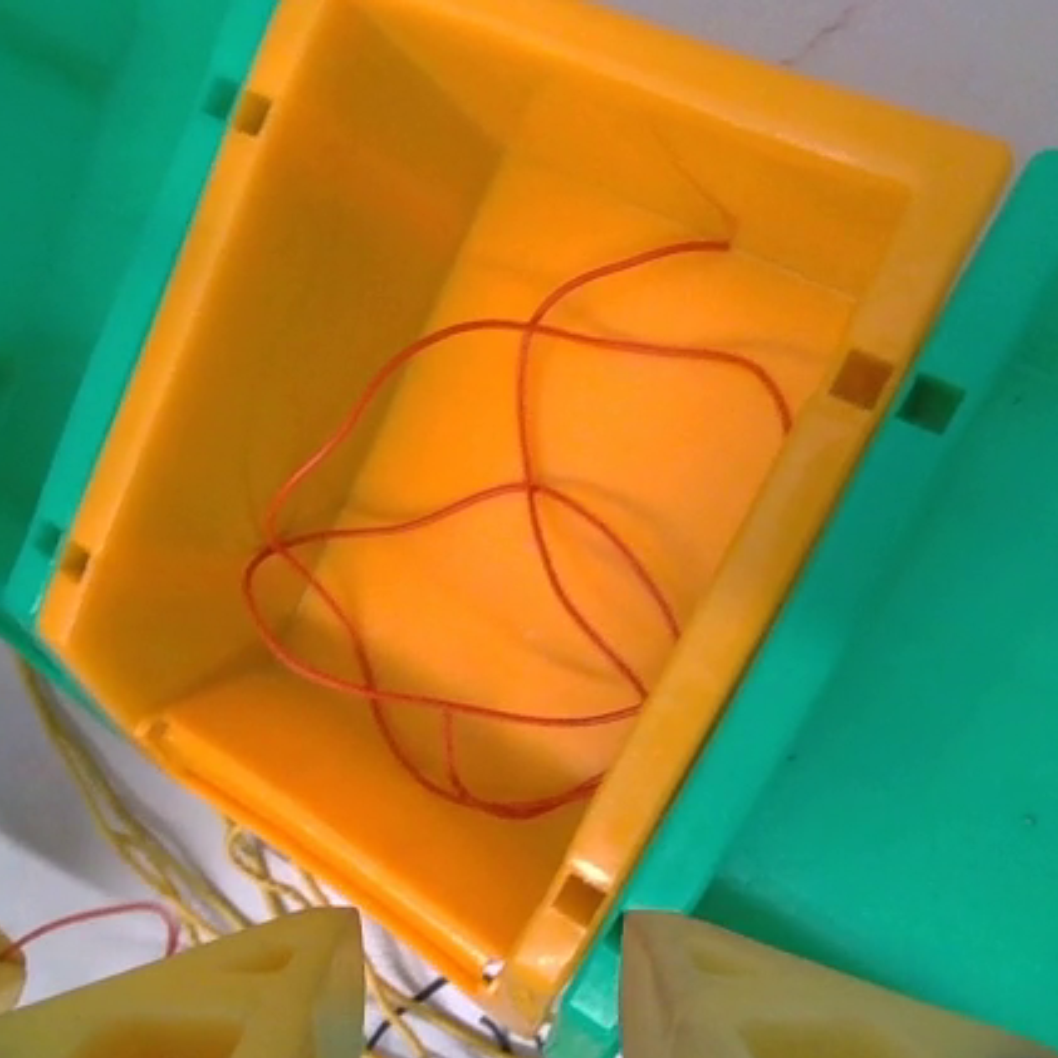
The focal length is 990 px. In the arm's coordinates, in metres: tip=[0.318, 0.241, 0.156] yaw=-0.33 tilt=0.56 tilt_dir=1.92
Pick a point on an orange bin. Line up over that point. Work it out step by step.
Orange bin: pixel (735, 177)
Going straight down, the gripper lands at: (636, 809)
Error right in the picture ≈ 0.009 m
Error up in the picture ≈ 0.103 m
Picture right, in the arm's axes = (cos(yaw), sin(yaw)) = (cos(-0.33), sin(-0.33)) = (0.946, -0.324)
Picture up, in the arm's axes = (-sin(yaw), cos(yaw)) = (0.324, 0.946)
Move = error right × picture right + error up × picture up = 0.009 × (0.946, -0.324) + 0.103 × (0.324, 0.946) = (0.042, 0.095) m
Target = tip + move = (0.318, 0.241) + (0.042, 0.095) = (0.360, 0.336) m
Length of the move = √(0.042² + 0.095²) = 0.104 m
Lined up before the move (within 0.02 m)? 0.104 ≥ 0.02, so no
